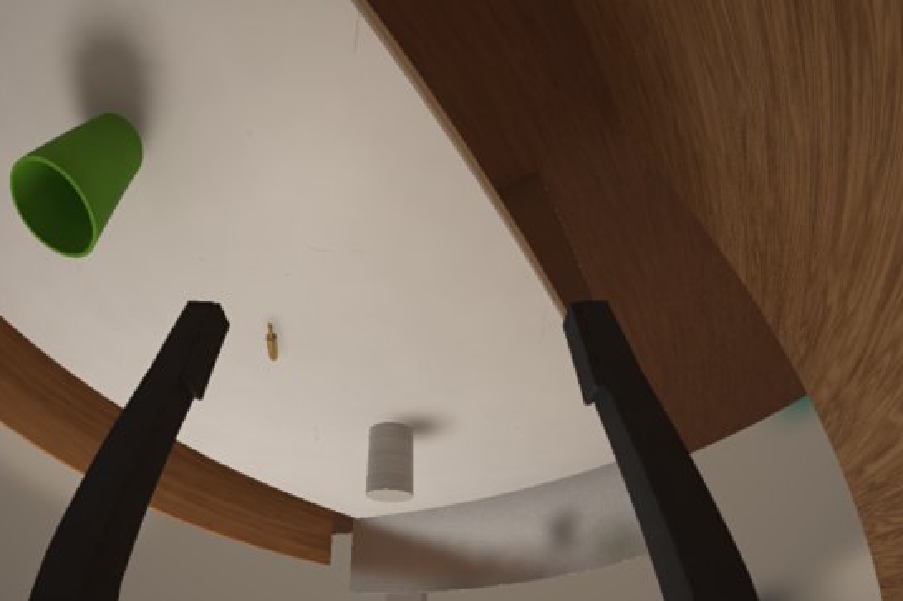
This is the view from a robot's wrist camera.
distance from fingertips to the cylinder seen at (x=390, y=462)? approx. 15.1in
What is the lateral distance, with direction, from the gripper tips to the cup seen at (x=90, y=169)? left: 6.8in
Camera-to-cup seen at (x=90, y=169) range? approx. 6.9in
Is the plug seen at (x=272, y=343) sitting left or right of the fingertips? left
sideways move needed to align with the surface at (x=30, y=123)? left: 11.4in
